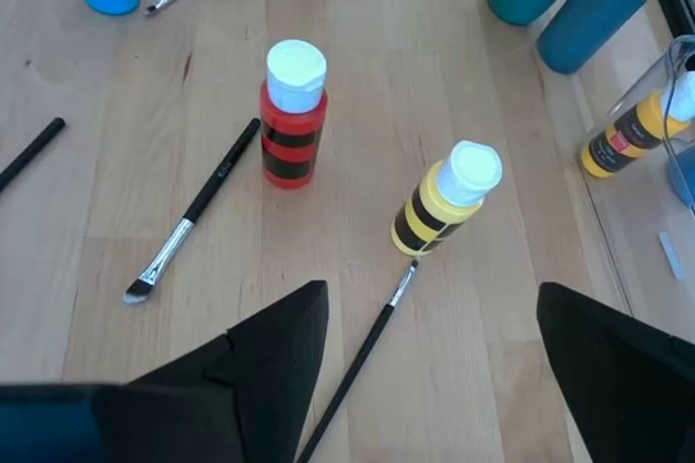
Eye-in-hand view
<question>In the image, which direction should the yellow striped bottle near (x=444, y=193) be nudged to increase its distance from the red striped bottle near (x=294, y=116), right or left?</question>
<answer>Right.</answer>
<question>Tearing strips off a print of this image starting at its top, which of the thin paintbrush near (x=355, y=368) or the yellow striped bottle near (x=444, y=193) is torn away first?</question>
<answer>The yellow striped bottle.</answer>
<question>Asked which side of the yellow striped bottle near (x=444, y=193) the red striped bottle near (x=294, y=116) is on, which answer would be a lie, left or right?</question>
<answer>Right.</answer>
<question>Turn the image a quarter turn counterclockwise. Which of the yellow striped bottle near (x=444, y=193) or the red striped bottle near (x=294, y=116) would then be further left?</question>
<answer>The red striped bottle.</answer>
